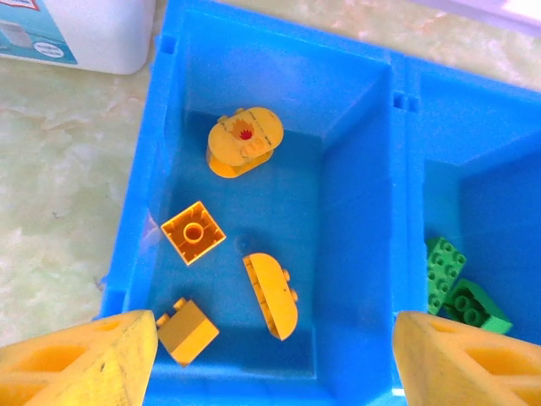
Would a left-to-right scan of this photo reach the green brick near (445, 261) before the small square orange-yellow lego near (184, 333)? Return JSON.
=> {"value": "no"}
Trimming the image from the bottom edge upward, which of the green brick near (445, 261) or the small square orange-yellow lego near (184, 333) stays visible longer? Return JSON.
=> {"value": "the green brick"}
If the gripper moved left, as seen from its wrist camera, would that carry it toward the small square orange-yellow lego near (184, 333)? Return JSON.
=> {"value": "yes"}
